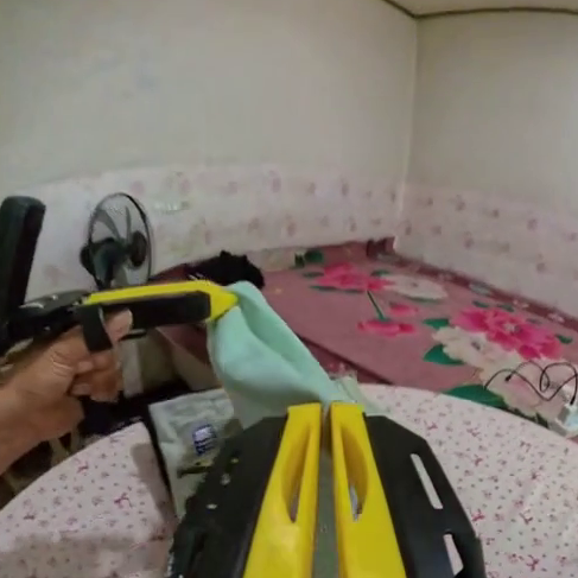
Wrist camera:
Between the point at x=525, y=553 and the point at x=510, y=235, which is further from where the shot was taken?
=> the point at x=510, y=235
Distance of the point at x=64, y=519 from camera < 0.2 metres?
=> no
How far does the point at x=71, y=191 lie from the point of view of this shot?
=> 1.33 metres
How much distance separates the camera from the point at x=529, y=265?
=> 1.62 metres
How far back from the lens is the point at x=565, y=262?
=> 1.44 metres
